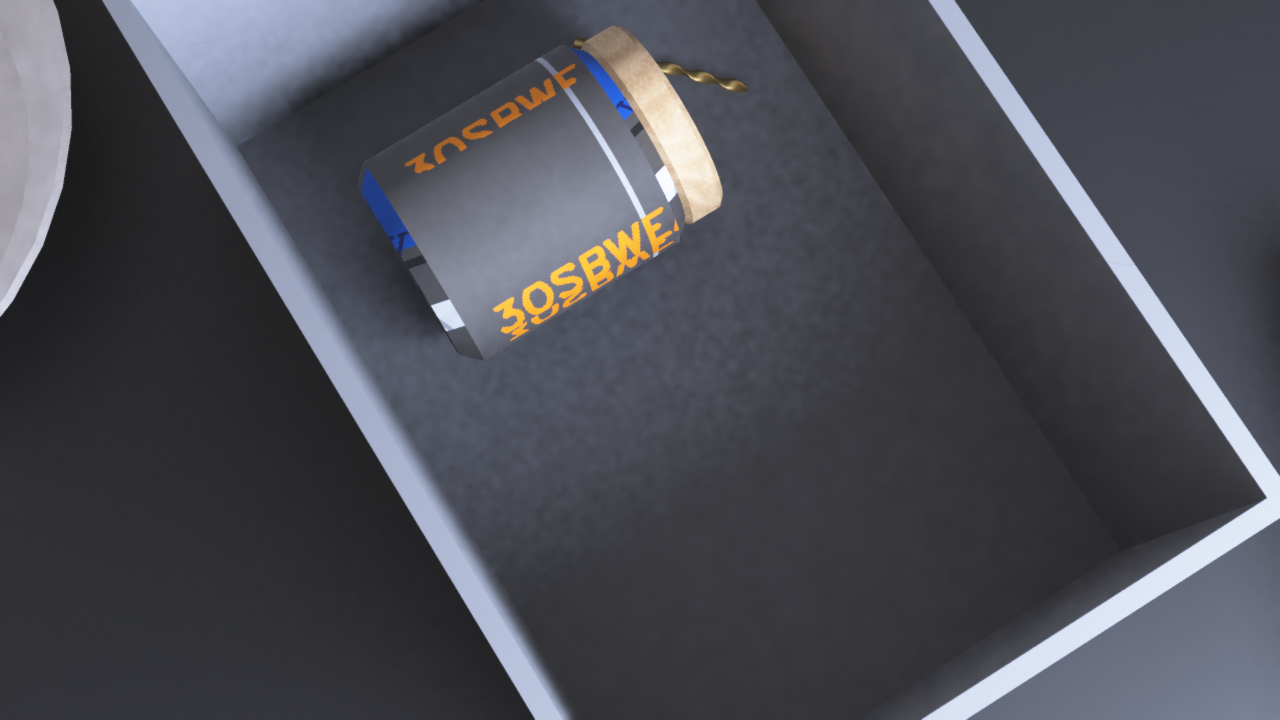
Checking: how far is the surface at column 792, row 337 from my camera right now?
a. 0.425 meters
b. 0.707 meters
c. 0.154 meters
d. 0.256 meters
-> b
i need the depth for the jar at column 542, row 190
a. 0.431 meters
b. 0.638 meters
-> b
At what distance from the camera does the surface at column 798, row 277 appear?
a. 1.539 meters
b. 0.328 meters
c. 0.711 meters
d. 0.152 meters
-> c
